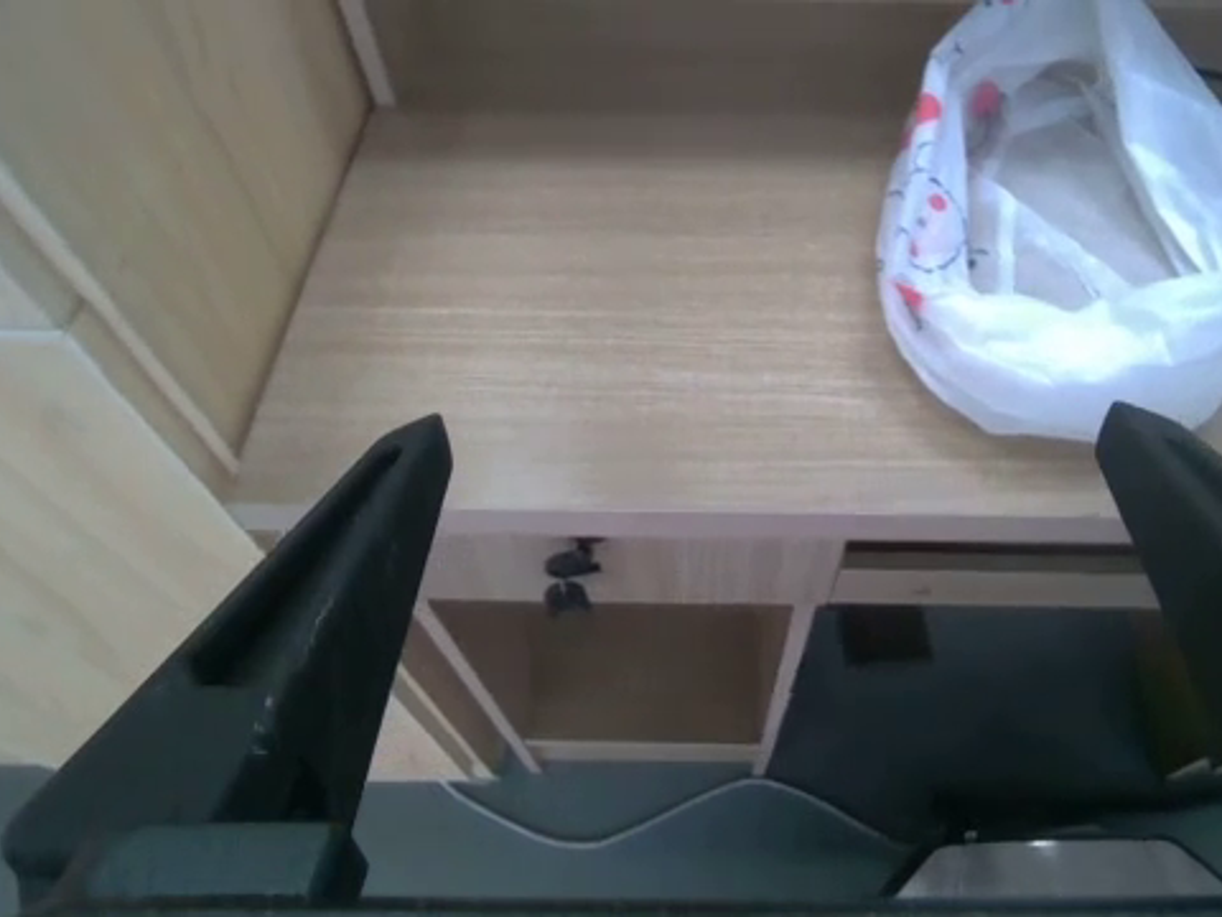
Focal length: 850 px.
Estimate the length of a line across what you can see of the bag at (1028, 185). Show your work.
Physical span: about 26.1 cm
Endpoints: (930, 62), (1210, 415)
Span in pixels = sqrt((1210 - 930)^2 + (415 - 62)^2) = 451 px
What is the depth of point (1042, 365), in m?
0.40
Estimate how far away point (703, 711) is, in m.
0.98
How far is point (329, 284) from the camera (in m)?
0.50
